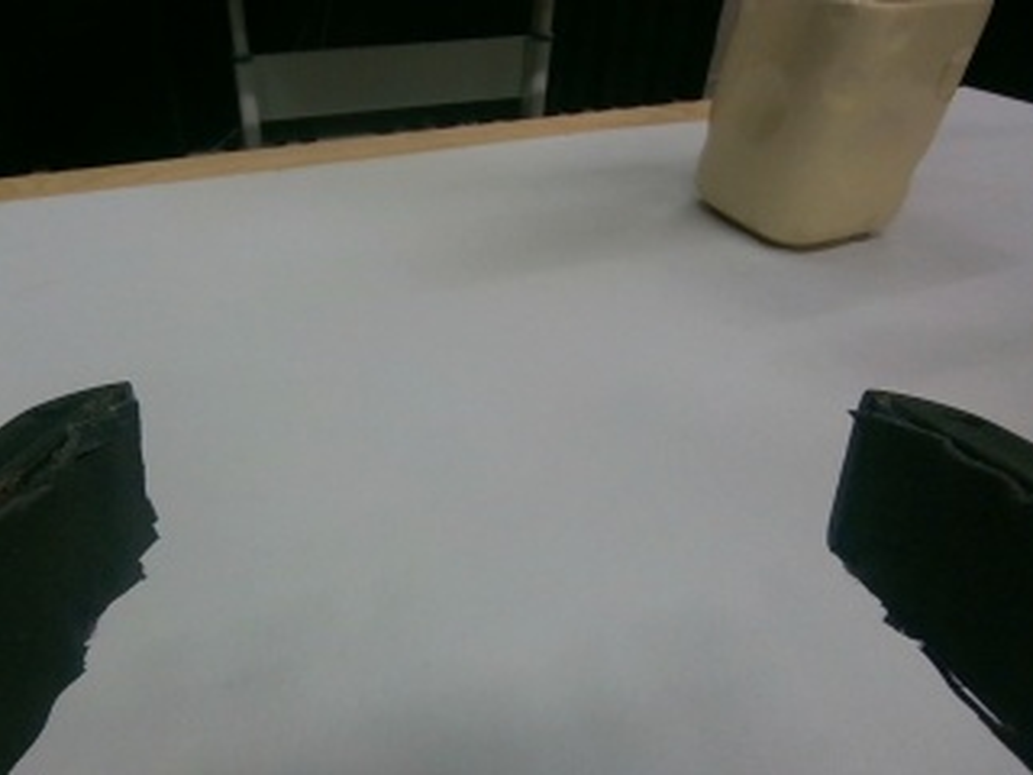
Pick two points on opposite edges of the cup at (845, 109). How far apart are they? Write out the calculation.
True size ≈ 10.1 cm
Opposite edges: (718, 67), (930, 138)
Apparent size = sqrt((930 - 718)^2 + (138 - 67)^2) = 224 px
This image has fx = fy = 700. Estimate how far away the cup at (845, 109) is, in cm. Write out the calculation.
Distance = focal length * true size / apparent size = 700 * 10.1 / 224 = 31.6 cm
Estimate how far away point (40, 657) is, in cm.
6.8
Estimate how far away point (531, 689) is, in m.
0.17
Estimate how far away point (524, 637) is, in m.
0.18
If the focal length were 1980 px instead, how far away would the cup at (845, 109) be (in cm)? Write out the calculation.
Distance = focal length * true size / apparent size = 1980 * 10.1 / 224 = 89.3 cm
